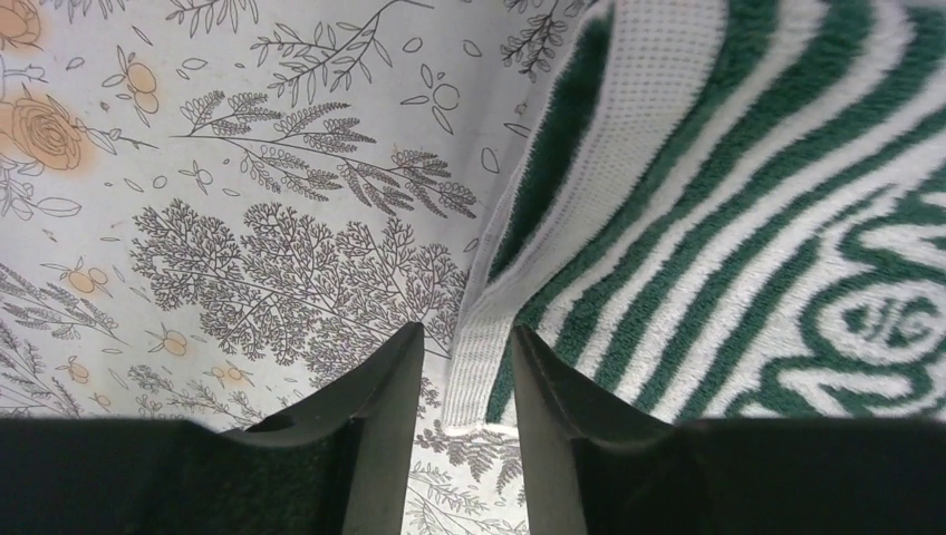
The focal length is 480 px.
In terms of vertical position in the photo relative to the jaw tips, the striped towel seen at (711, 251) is further up.
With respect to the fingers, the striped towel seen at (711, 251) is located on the right.
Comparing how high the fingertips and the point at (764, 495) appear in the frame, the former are higher.
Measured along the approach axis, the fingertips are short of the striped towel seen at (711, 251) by 1.1 cm.
